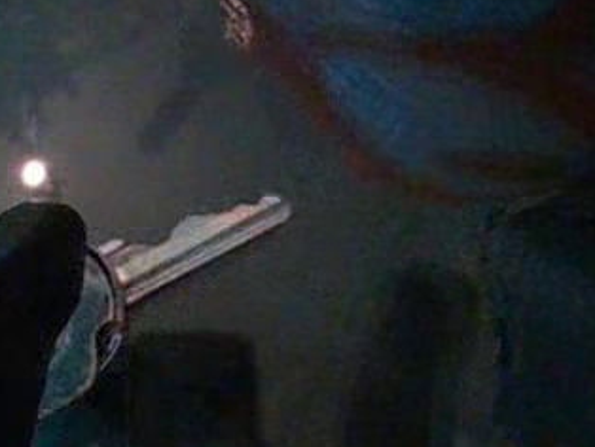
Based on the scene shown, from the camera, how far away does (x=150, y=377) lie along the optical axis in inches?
4.69

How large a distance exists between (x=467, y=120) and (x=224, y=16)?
0.048m

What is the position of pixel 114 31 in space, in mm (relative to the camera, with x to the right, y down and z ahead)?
(-34, -36, 136)

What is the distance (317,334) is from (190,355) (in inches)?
0.81

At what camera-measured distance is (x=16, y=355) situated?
0.257 ft

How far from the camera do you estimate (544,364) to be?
0.087 m

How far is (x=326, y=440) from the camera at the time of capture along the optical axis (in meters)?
0.120

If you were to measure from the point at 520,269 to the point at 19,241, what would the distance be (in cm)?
5.7

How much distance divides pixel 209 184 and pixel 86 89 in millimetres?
29

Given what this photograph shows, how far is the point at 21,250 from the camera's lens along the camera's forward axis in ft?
0.270

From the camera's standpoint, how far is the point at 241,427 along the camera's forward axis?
11.9cm

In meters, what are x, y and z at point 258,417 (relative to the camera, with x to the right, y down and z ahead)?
(-0.006, 0.030, 0.120)

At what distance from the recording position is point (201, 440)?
11.8 cm

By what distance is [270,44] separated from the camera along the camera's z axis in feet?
0.456

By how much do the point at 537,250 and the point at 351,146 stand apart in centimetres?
5.1

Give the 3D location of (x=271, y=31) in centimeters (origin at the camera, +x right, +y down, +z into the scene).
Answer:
(-0.5, -3.6, 14.0)

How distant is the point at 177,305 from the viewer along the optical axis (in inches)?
4.86
